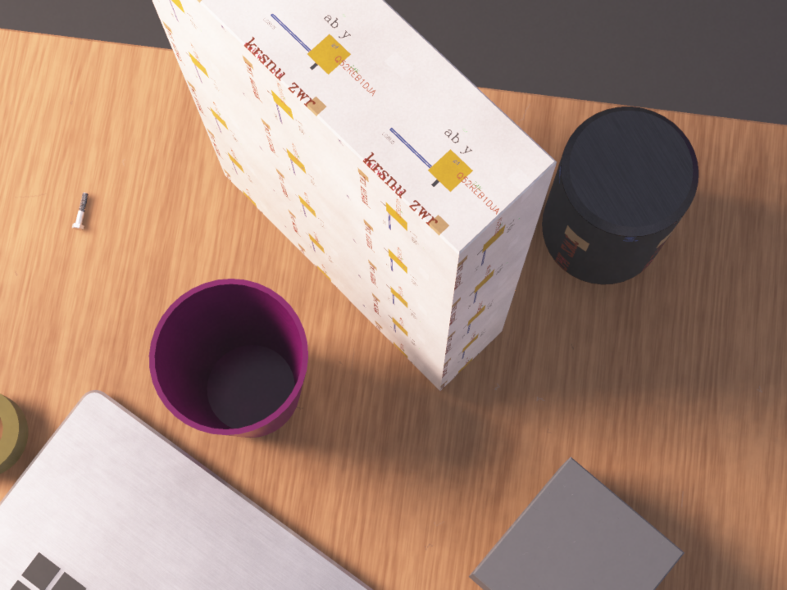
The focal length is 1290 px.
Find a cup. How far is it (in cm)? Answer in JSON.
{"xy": [229, 359], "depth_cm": 77.3}
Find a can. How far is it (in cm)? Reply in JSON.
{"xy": [618, 194], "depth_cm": 68.4}
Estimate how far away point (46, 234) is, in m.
0.80
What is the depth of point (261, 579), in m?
0.73
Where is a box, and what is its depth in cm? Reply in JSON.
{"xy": [577, 542], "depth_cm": 69.6}
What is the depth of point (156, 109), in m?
0.82
